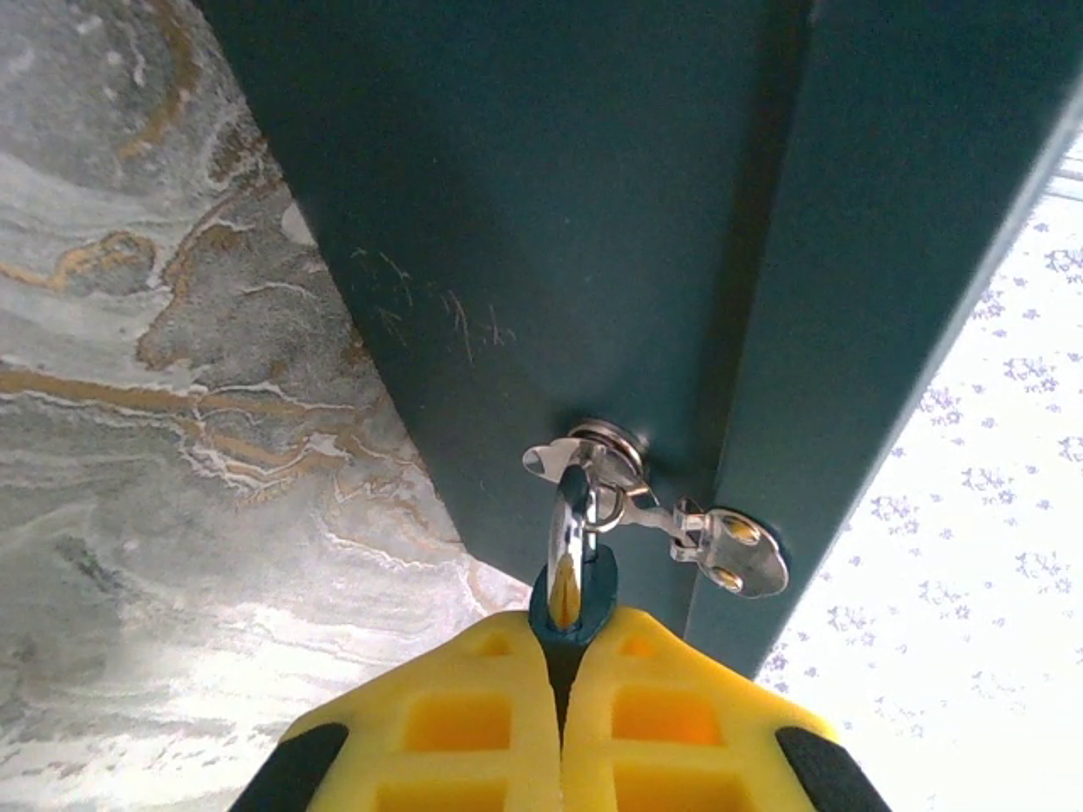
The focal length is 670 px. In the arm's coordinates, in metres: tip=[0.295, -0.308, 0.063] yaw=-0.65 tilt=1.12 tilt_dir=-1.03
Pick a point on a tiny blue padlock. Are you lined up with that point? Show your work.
Tiny blue padlock: at (574, 614)
Where the gripper would land if lowered straight down: (302, 525)
Gap right in the image ≈ 0.000 m
Gap up in the image ≈ 0.015 m (as if seen from straight overhead; perspective puts the point's pixel below the landing spot)
Image right, in the arm's axes = (cos(yaw), sin(yaw)) = (cos(-0.65), sin(-0.65)) = (0.796, -0.605)
Image up, in the arm's axes = (-sin(yaw), cos(yaw)) = (0.605, 0.796)
Move = gap right × image right + gap up × image up = 0.000 × (0.796, -0.605) + 0.015 × (0.605, 0.796) = (0.009, 0.012) m
Goal = tip + move = (0.295, -0.308) + (0.009, 0.012) = (0.304, -0.296) m
Length of the move = √(0.009² + 0.012²) = 0.015 m
Lined up (within 0.02 m)? 0.015 < 0.02, so yes
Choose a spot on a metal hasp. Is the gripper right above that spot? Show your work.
Metal hasp: at (677, 516)
Where the gripper would land if lowered straight down: (302, 525)
Gap right in the image ≈ 0.016 m
Gap up in the image ≈ 0.020 m
Image right, in the arm's axes = (cos(yaw), sin(yaw)) = (cos(-0.65), sin(-0.65)) = (0.796, -0.605)
Image up, in the arm's axes = (-sin(yaw), cos(yaw)) = (0.605, 0.796)
Move = gap right × image right + gap up × image up = 0.016 × (0.796, -0.605) + 0.020 × (0.605, 0.796) = (0.025, 0.006) m
Goal = tip + move = (0.295, -0.308) + (0.025, 0.006) = (0.320, -0.302) m
Length of the move = √(0.025² + 0.006²) = 0.026 m
Lined up (within 0.02 m)? 0.026 ≥ 0.02, so no
